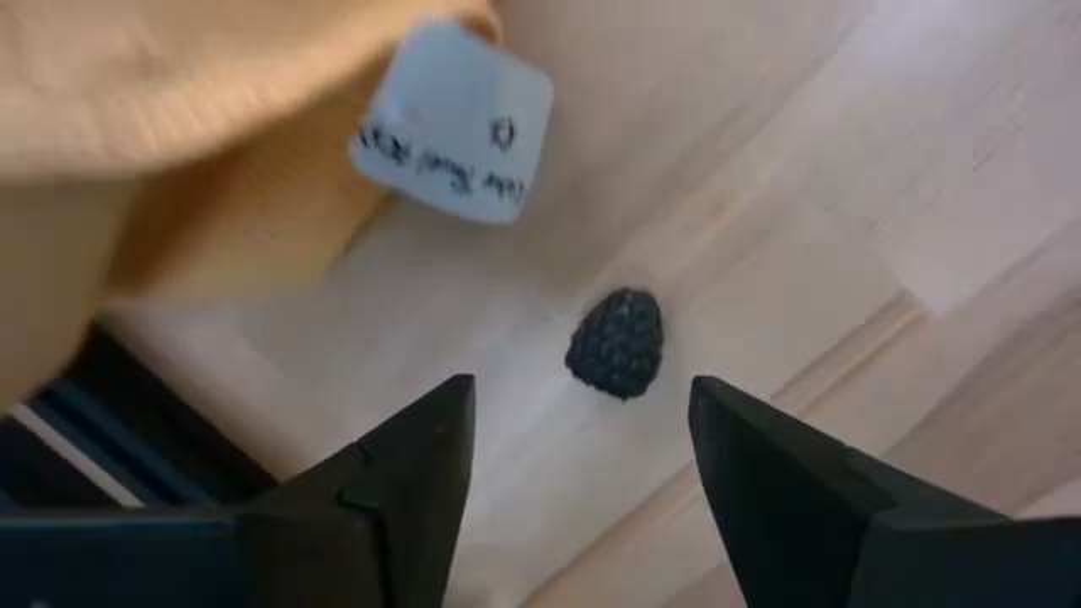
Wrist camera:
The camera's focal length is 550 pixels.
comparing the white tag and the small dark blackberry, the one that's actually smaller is the small dark blackberry.
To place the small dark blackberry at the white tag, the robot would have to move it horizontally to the left in the image.
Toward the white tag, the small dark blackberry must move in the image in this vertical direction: up.
